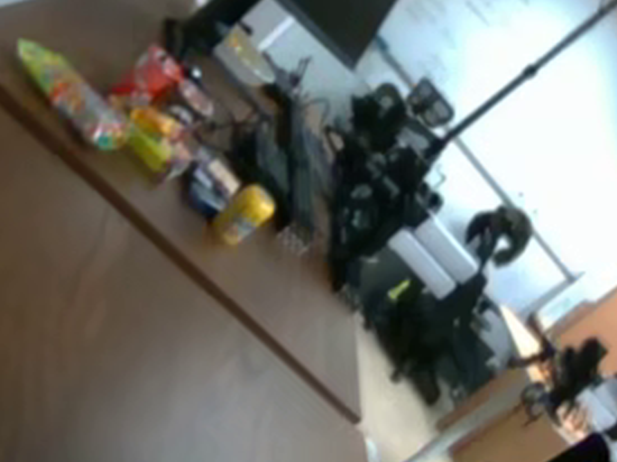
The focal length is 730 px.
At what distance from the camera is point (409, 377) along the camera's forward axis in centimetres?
423.3

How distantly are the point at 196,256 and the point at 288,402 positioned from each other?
0.831 feet

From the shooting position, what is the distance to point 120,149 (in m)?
1.110

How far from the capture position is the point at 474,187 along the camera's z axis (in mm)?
4157

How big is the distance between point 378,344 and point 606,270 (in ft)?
4.639

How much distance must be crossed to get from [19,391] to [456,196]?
3.744 m

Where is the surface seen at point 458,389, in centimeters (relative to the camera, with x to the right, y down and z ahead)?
(89.6, 94.3, 425.1)

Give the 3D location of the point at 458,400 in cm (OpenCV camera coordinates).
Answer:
(89.8, 101.2, 425.7)

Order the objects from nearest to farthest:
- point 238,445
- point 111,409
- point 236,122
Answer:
1. point 111,409
2. point 238,445
3. point 236,122

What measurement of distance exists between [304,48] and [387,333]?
2188 millimetres

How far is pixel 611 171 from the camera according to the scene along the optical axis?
401.9 cm

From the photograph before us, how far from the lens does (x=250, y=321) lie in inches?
42.97

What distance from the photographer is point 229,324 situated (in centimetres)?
102.4

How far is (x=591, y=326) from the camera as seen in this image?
3.887 m

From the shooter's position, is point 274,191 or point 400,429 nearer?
point 274,191

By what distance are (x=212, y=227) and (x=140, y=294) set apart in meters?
0.330

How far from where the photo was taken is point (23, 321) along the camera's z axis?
0.690 metres

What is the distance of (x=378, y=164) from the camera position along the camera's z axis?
5.286 feet

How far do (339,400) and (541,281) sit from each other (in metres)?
3.342

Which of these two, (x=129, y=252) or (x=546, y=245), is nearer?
(x=129, y=252)

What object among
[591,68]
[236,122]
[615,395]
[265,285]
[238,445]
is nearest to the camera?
[615,395]

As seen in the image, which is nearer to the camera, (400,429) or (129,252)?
(129,252)

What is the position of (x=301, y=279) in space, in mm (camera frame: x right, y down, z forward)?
(-11, 92, 1377)
